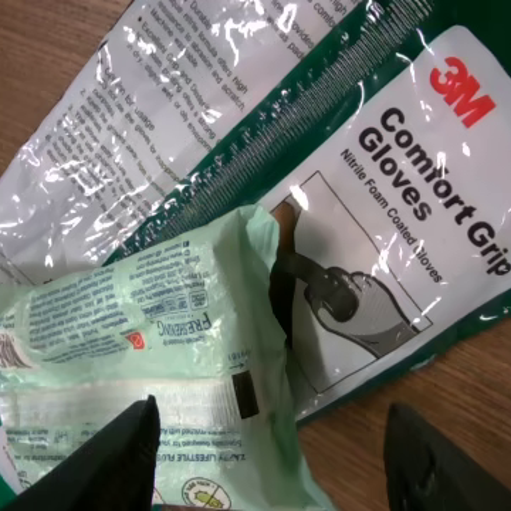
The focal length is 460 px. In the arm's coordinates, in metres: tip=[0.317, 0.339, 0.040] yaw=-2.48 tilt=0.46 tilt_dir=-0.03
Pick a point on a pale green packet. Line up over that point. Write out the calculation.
Pale green packet: pixel (154, 325)
Where the gripper would land: (320, 359)
Error right in the picture ≈ -0.038 m
Error up in the picture ≈ 0.012 m
Picture right, in the arm's axes = (cos(yaw), sin(yaw)) = (cos(-2.48), sin(-2.48)) = (-0.789, -0.614)
Picture up, in the arm's axes = (-sin(yaw), cos(yaw)) = (0.614, -0.789)
Move = error right × picture right + error up × picture up = -0.038 × (-0.789, -0.614) + 0.012 × (0.614, -0.789) = (0.037, 0.014) m
Goal = tip + move = (0.317, 0.339) + (0.037, 0.014) = (0.354, 0.353) m
Distance to move = √(0.037² + 0.014²) = 0.040 m
Lined up before moving (within 0.02 m)? 0.040 ≥ 0.02, so no
